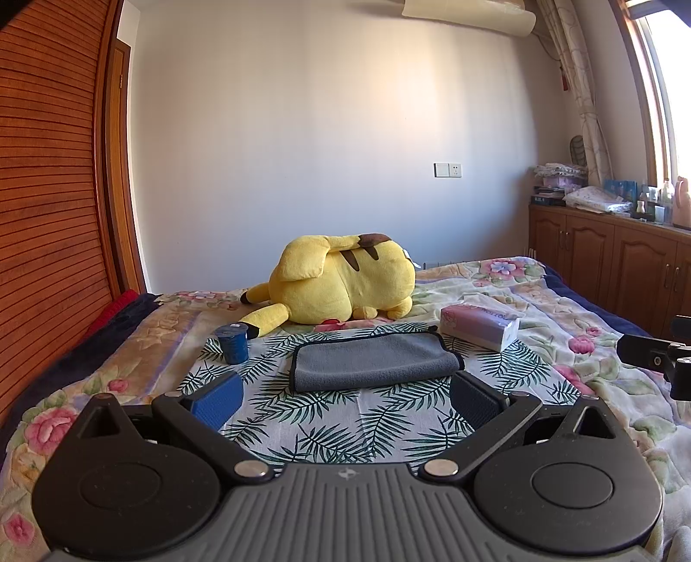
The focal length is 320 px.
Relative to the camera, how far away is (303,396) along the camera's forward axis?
0.478 m

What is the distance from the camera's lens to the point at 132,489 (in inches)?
1.76

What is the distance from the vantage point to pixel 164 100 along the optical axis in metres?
1.396

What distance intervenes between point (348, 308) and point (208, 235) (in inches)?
49.85

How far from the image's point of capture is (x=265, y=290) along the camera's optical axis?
0.895 metres

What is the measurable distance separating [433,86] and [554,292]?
1382 millimetres

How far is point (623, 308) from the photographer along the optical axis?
1063mm

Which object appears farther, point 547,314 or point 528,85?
point 528,85

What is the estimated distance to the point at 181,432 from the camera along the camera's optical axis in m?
0.071

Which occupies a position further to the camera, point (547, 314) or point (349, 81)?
point (349, 81)

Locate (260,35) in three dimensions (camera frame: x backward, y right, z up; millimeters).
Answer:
(-1341, -516, 1526)

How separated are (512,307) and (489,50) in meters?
1.772

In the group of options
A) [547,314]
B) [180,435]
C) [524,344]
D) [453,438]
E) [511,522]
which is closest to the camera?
[511,522]

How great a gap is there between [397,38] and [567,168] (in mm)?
1243

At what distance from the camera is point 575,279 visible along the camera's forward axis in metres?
1.420

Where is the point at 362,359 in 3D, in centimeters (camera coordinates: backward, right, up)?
(-56.6, 2.3, -10.7)

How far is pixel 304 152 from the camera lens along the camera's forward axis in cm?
160.6

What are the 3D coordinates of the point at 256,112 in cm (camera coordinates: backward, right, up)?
(-150.4, -51.1, 102.6)

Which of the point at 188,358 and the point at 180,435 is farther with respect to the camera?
the point at 188,358

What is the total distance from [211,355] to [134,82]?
194.5 cm

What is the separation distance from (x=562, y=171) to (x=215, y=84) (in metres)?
2.035

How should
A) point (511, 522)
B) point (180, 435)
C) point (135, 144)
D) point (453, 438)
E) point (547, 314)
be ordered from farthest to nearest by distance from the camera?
point (135, 144) → point (547, 314) → point (453, 438) → point (180, 435) → point (511, 522)

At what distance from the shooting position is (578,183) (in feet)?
4.738
